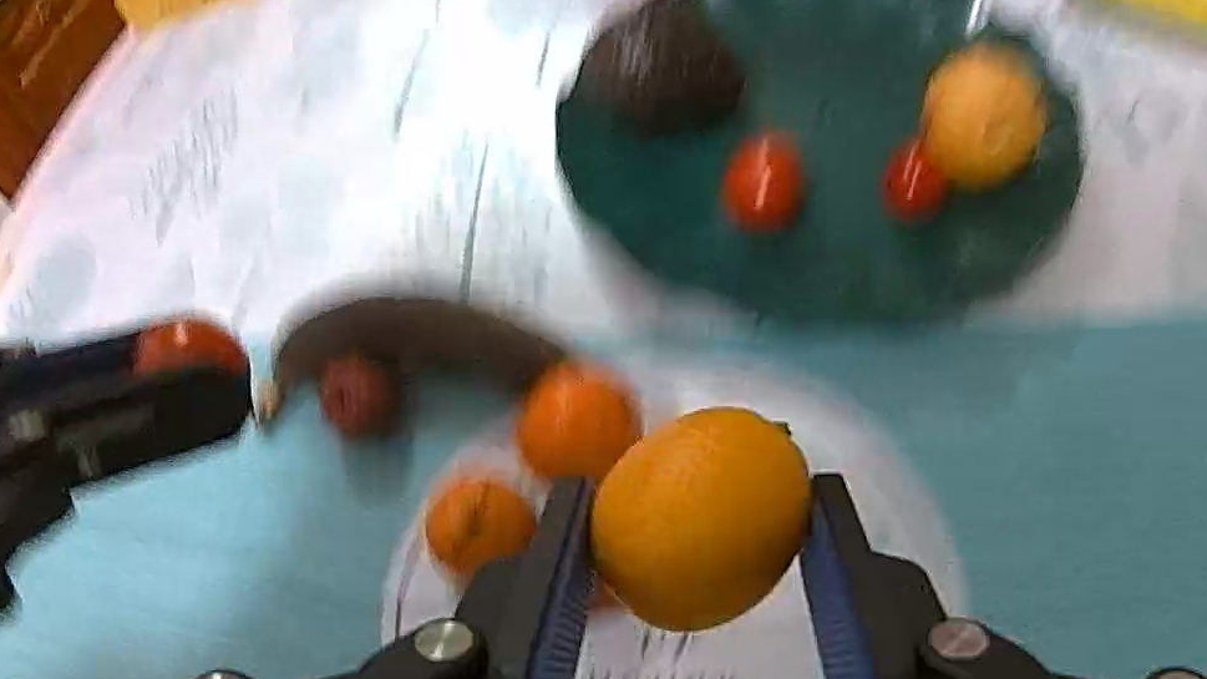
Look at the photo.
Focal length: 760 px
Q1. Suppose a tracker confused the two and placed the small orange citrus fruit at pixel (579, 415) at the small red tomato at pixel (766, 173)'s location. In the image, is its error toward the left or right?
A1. right

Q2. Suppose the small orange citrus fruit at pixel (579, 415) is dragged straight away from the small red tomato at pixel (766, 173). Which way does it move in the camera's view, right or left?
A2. left

